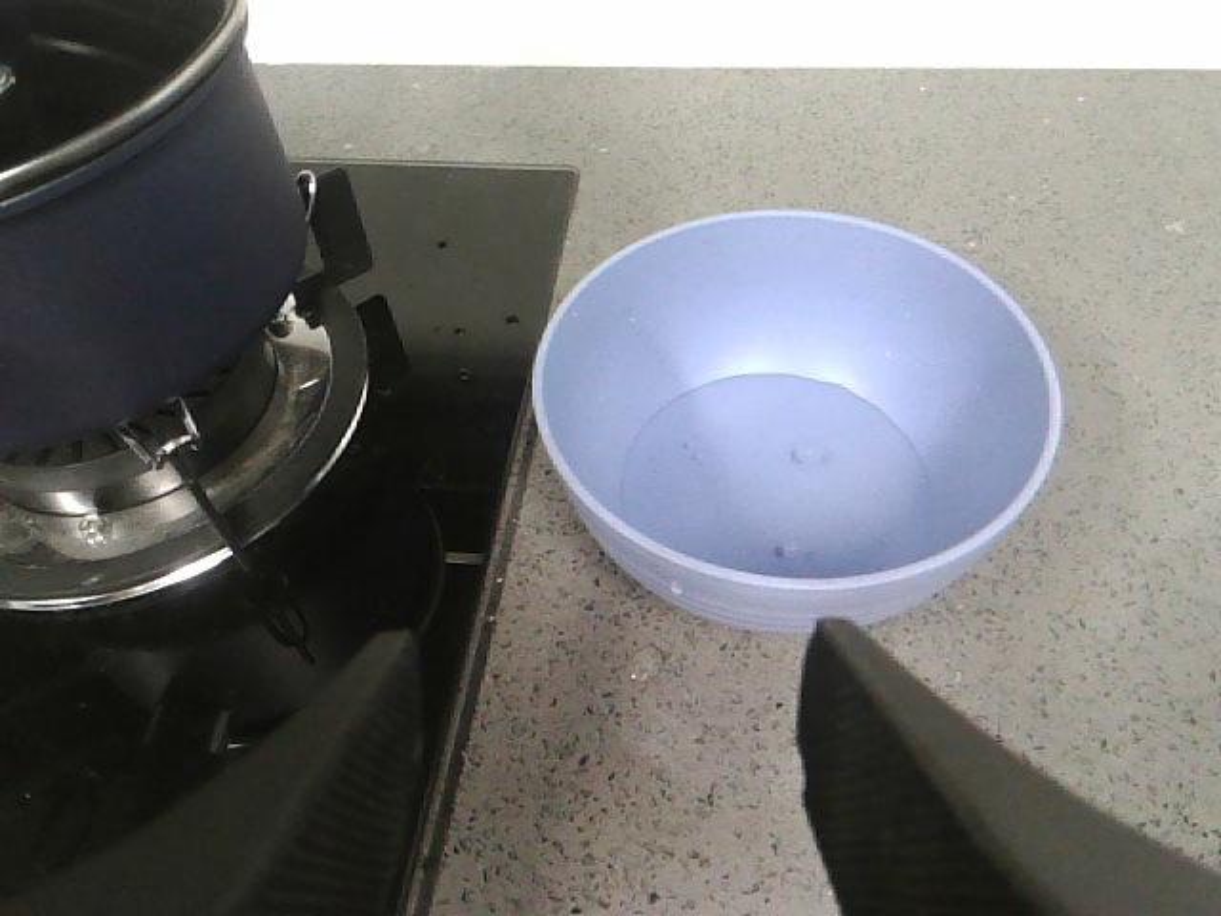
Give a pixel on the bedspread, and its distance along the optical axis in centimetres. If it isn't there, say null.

null

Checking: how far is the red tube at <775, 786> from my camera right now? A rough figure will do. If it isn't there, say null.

null

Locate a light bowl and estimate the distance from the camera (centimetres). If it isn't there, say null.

<798, 411>, 34 cm

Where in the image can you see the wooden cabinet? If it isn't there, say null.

null

